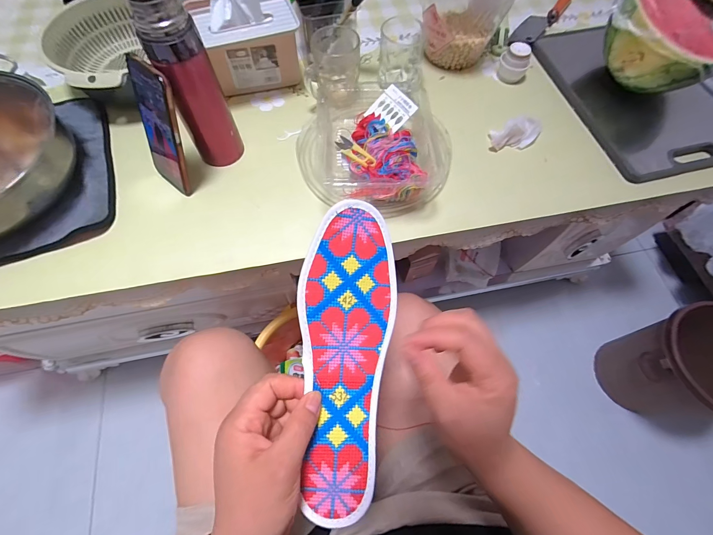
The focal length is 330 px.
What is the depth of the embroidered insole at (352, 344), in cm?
26.7
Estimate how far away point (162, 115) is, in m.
0.428
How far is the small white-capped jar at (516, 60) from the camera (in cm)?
58.0
